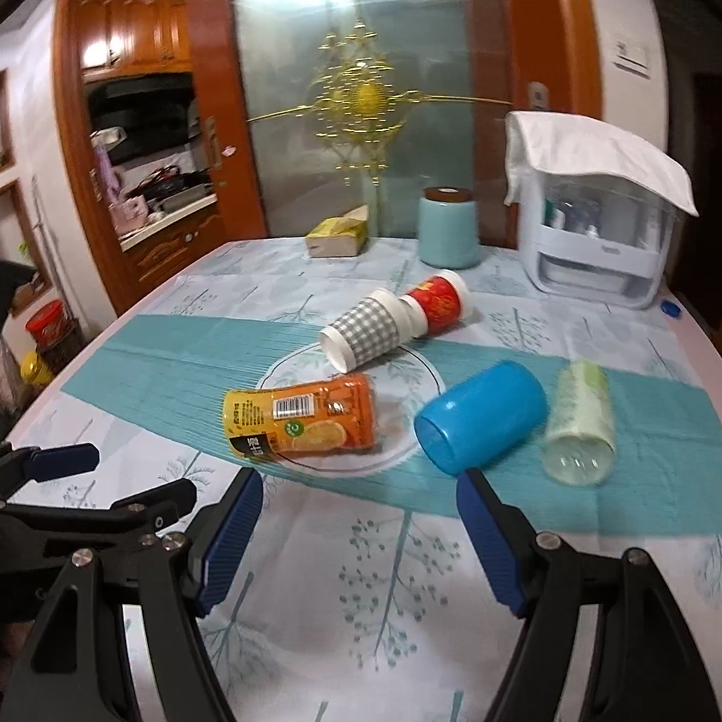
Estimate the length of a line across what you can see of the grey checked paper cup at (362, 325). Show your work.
Actual size: about 6.0 cm
Edges: (351, 308), (381, 355)
Size in the image = sqrt((381 - 351)^2 + (355 - 308)^2) = 56 px
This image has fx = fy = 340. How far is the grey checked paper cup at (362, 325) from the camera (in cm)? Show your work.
Distance from the camera = focal length * actual size / size in the image = 340 * 6.0 / 56 = 36.4 cm
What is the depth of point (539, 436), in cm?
29.1
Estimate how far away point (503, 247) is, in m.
0.696
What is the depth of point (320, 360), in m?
0.404
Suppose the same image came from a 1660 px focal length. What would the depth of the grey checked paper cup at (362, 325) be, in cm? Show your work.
Distance from the camera = focal length * actual size / size in the image = 1660 * 6.0 / 56 = 177.9 cm
